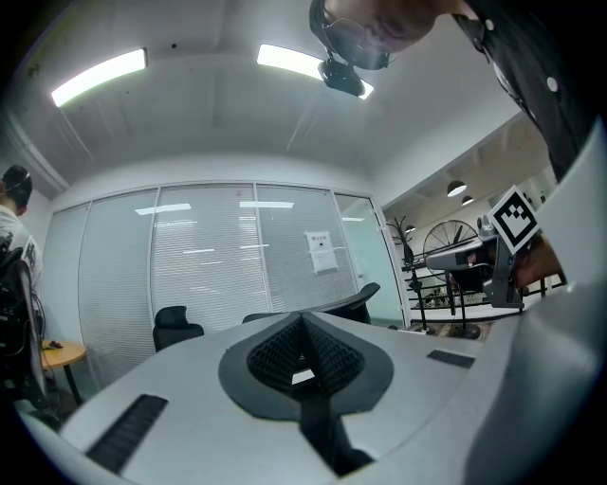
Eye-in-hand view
Operator: From where this photo was taken, how far away is the surface at (229, 149)?
Robot: 1.65 metres.
Operator: If I'm looking through this camera, how far away is the surface at (385, 143)?
Robot: 2.12 metres.
Operator: What's the camera depth reading for the surface at (218, 245)?
Robot: 1.29 metres.
Operator: Please verify whether the lens is less than 1 metre from the surface at (360, 151). (Y/N)
Robot: N.
